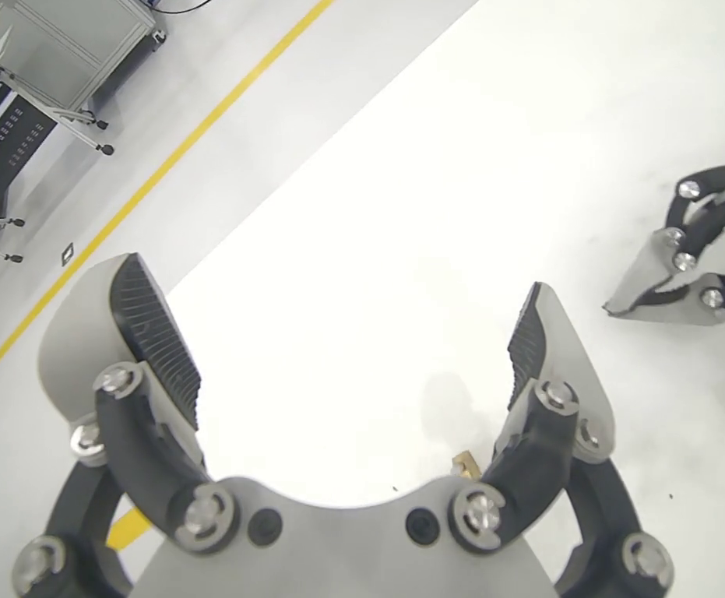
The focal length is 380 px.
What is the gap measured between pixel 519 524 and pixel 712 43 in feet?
1.408

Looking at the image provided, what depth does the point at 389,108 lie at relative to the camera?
412 mm

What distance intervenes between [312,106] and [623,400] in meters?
1.567

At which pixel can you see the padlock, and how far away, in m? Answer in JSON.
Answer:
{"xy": [465, 460], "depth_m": 0.291}

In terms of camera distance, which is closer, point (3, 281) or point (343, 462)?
point (343, 462)

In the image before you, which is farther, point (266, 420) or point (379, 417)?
point (266, 420)

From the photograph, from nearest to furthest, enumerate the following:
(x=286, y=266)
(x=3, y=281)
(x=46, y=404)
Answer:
(x=286, y=266), (x=46, y=404), (x=3, y=281)

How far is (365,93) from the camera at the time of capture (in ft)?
4.540

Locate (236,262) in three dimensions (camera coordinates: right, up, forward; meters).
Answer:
(-0.155, 0.045, 0.453)

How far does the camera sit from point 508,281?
0.313 metres

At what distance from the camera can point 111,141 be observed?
7.336ft

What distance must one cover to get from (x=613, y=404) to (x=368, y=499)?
0.672 ft

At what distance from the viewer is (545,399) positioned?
0.084 m

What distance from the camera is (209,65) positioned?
195.5 centimetres

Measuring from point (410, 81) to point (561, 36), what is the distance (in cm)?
15.7

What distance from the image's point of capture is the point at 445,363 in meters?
0.322

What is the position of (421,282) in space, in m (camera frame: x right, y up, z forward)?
(0.055, 0.016, 0.347)

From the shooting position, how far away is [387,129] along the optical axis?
40.6cm
